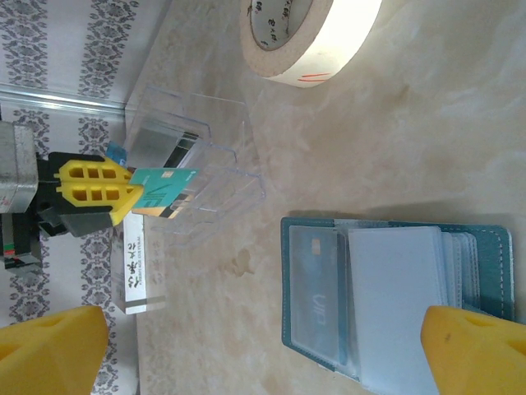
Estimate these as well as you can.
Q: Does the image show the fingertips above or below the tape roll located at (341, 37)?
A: below
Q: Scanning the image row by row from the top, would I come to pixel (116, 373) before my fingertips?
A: no
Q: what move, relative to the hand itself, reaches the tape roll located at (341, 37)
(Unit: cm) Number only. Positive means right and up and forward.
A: (+4.8, +7.7, +15.0)
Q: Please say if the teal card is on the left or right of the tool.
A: left
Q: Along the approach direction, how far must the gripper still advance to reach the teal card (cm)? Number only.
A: 20.2
